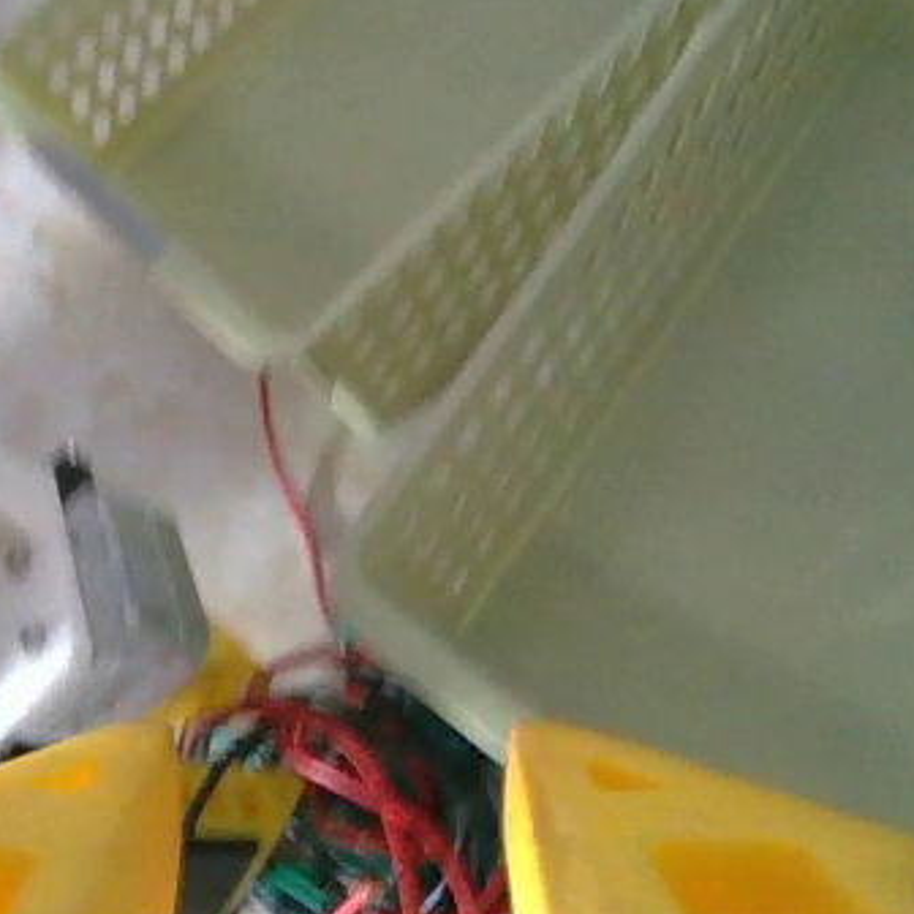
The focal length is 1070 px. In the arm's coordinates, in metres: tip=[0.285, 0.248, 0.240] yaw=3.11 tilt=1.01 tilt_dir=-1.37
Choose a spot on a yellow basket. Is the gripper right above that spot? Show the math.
Yellow basket: at (346, 74)
Where the gripper would land: (641, 909)
Gap right in the picture ≈ -0.074 m
Gap up in the picture ≈ 0.314 m
Picture right, in the arm's axes = (cos(yaw), sin(yaw)) = (cos(3.11), sin(3.11)) = (-1.000, 0.032)
Picture up, in the arm's axes = (-sin(yaw), cos(yaw)) = (-0.032, -1.000)
Move = gap right × picture right + gap up × picture up = -0.074 × (-1.000, 0.032) + 0.314 × (-0.032, -1.000) = (0.064, -0.316) m
New position = tip + move = (0.285, 0.248) + (0.064, -0.316) = (0.349, -0.068) m
Length of the move = √(0.064² + (-0.316)²) = 0.322 m
Lined up (within 0.02 m)? 0.322 ≥ 0.02, so no
